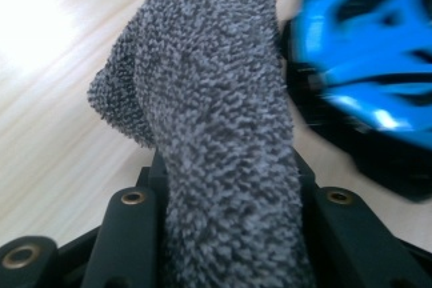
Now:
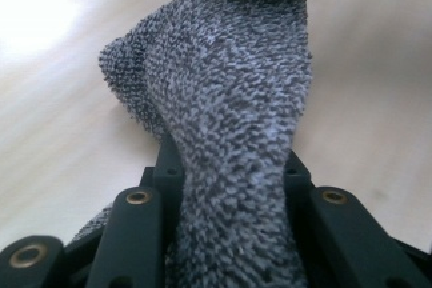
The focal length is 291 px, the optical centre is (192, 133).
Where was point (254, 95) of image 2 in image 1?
moved
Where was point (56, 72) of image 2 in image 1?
hidden
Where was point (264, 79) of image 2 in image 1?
moved
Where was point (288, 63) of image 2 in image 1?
moved
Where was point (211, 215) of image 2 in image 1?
on the gripper
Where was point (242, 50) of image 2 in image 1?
moved
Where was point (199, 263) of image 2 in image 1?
on the gripper
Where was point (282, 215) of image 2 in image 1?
on the gripper
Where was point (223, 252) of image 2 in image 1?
on the gripper
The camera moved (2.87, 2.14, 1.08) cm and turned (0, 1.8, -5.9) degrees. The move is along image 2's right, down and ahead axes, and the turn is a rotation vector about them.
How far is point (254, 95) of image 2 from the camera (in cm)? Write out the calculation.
In image 1: it moved, so can't triangulate
Depth ≈ 7.4 cm
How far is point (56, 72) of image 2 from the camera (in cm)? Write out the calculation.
In image 1: hidden, so can't triangulate
Depth ≈ 15.9 cm
